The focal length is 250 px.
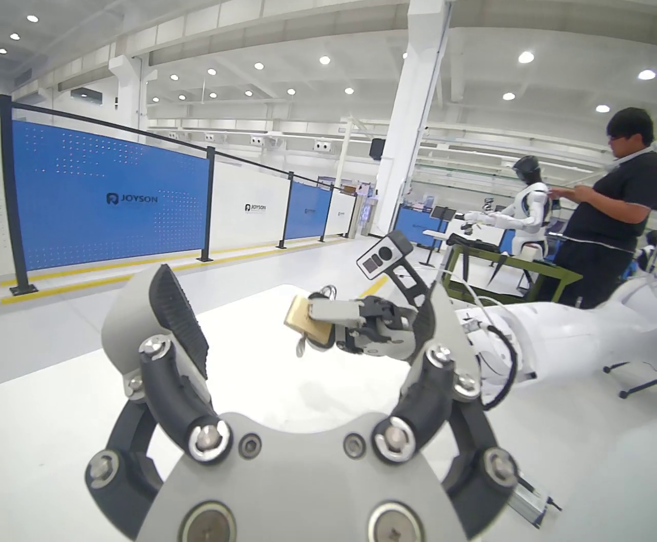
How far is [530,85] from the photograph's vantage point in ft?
17.349

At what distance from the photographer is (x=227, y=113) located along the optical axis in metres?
7.520

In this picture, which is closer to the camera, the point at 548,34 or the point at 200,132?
the point at 548,34

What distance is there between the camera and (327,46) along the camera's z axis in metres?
5.924

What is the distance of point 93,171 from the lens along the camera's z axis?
5.236ft

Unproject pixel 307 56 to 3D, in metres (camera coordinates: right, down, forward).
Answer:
(-0.102, -5.817, 6.281)

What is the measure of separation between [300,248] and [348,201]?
2154 mm

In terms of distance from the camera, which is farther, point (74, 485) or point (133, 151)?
point (133, 151)

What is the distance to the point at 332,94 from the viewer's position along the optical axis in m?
6.840

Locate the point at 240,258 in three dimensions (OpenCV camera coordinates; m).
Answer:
(-0.836, -0.178, 2.902)

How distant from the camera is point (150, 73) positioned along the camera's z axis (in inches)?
288.58

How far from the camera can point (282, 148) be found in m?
7.108

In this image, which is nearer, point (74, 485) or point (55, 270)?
point (74, 485)

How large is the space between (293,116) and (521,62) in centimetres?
568.5

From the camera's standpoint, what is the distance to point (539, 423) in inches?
51.08

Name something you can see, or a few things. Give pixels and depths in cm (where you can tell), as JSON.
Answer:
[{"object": "padlock", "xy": [308, 321], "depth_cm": 23.2}, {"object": "key", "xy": [302, 348]}]

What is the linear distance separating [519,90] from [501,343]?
26.810ft

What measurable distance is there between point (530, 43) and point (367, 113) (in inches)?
149.16
